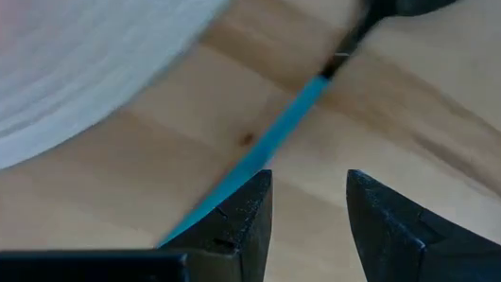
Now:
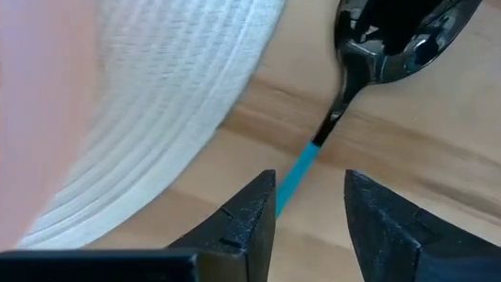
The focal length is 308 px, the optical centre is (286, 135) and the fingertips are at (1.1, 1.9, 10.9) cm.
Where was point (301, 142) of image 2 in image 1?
[300, 76]
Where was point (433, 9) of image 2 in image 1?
out of view
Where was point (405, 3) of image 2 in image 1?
out of view
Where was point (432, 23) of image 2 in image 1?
out of view
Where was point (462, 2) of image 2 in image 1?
out of view
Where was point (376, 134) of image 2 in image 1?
[380, 77]
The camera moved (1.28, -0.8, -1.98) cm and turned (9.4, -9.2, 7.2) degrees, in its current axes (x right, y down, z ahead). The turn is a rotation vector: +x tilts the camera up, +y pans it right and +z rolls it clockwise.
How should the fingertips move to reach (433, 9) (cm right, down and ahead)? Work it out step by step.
Match in image 1: out of view, so can't triangulate
Depth by eye ≈ 10.8 cm
Right of the camera = (x - centre x) · depth / focal length = (433 - 286) · 10.8 / 308 = 5.2 cm
Down from the camera = (y - centre y) · depth / focal length = (9 - 135) · 10.8 / 308 = -4.4 cm
Offset = (right, down, depth) - fingertips = (5.2, -4.4, 10.8) - (1.1, 1.9, 10.9) = (4.1, -6.3, -0.1) cm
Would closing now pinch that exact spot? no
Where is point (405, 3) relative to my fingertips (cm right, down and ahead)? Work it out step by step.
Match in image 1: out of view, so can't triangulate
Depth by eye ≈ 10.7 cm
Right of the camera = (x - centre x) · depth / focal length = (405 - 286) · 10.7 / 308 = 4.1 cm
Down from the camera = (y - centre y) · depth / focal length = (3 - 135) · 10.7 / 308 = -4.6 cm
Offset = (right, down, depth) - fingertips = (4.1, -4.6, 10.7) - (1.1, 1.9, 10.9) = (3.0, -6.5, -0.2) cm
Would closing now pinch that exact spot? no
